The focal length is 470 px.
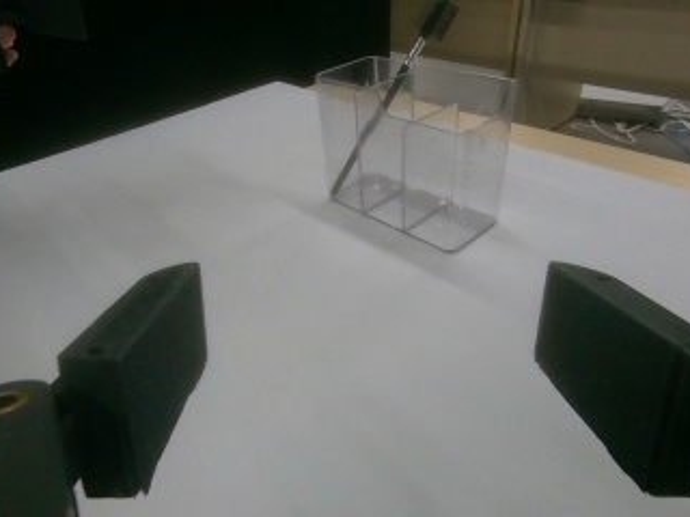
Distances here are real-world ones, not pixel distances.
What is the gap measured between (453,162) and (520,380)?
128 millimetres

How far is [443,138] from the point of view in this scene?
0.28 meters

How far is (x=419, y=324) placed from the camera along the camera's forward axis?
26.9cm

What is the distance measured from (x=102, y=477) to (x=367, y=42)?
141.7 cm

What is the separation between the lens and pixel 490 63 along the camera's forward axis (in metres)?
1.71

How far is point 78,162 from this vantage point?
0.49m

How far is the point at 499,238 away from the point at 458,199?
0.06m

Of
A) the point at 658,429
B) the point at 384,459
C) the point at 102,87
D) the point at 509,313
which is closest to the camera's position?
the point at 658,429

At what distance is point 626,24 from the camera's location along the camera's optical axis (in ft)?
4.52

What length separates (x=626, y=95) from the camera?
2100mm

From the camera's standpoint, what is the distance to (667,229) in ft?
1.07

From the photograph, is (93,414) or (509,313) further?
(509,313)

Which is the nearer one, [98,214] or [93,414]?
[93,414]

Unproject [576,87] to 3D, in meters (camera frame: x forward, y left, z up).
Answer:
(2.013, -0.982, 0.728)

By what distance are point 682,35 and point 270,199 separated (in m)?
1.45

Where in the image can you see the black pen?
[391, 91]

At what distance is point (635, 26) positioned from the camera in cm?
136.3

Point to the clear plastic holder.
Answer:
[417,151]

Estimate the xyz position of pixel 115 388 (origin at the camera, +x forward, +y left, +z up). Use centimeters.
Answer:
(6.4, 3.2, -1.8)
